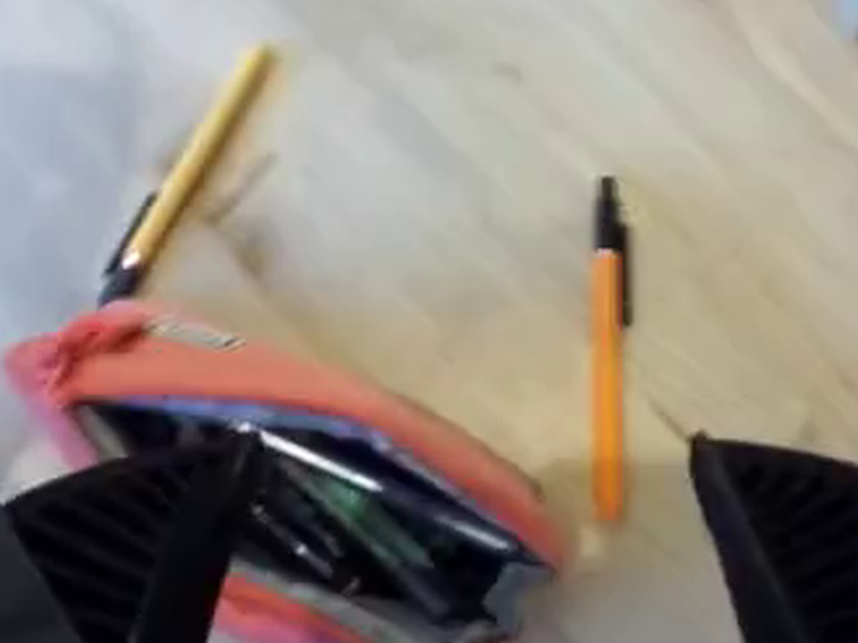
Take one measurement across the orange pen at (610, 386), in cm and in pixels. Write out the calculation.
Actual size ≈ 14.5 cm
Endpoints: (610, 179), (610, 521)
Size in the image = 521 - 179 = 342 px
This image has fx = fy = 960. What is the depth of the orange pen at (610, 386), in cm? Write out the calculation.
Distance = focal length * actual size / size in the image = 960 * 14.5 / 342 = 40.7 cm
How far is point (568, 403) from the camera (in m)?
0.41
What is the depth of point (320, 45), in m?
0.43
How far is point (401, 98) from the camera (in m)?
0.43
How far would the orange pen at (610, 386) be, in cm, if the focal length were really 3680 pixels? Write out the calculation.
Distance = focal length * actual size / size in the image = 3680 * 14.5 / 342 = 156.0 cm
